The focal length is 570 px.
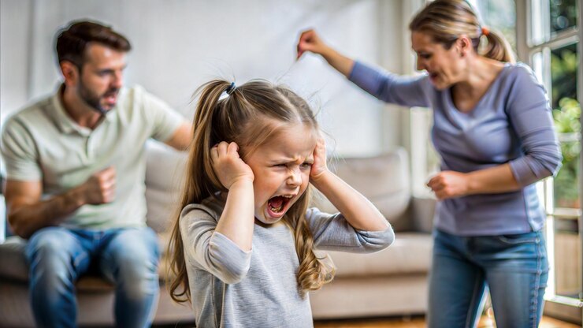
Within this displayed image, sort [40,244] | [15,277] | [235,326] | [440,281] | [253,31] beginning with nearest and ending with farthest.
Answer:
1. [235,326]
2. [440,281]
3. [40,244]
4. [15,277]
5. [253,31]

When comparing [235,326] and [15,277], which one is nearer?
[235,326]

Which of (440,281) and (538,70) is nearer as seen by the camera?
(440,281)

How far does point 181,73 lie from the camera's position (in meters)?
3.50

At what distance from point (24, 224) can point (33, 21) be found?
1853mm

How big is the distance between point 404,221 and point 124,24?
2023mm

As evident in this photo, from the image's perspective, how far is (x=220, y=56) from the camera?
3553mm

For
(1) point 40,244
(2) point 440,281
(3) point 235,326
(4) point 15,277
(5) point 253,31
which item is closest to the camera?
(3) point 235,326

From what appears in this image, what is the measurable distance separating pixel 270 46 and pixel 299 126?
271cm

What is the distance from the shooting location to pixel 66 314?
1.78m

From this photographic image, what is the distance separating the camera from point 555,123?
2.61 metres

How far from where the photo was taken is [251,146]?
1.00 metres

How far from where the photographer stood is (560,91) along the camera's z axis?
103 inches

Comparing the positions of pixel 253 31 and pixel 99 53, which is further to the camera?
pixel 253 31

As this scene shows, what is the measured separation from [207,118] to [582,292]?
1.91 m

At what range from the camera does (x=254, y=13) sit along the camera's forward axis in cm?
362

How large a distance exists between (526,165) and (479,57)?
0.33 metres

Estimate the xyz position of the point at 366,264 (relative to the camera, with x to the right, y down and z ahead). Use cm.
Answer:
(34, 45, 256)

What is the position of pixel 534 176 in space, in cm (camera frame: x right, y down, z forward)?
(56, 3, 132)

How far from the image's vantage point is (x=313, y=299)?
2570mm

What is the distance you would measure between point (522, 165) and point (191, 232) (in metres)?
0.79

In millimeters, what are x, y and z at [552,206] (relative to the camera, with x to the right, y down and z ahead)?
(1186, 191, 2604)

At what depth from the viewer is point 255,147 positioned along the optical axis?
100 centimetres
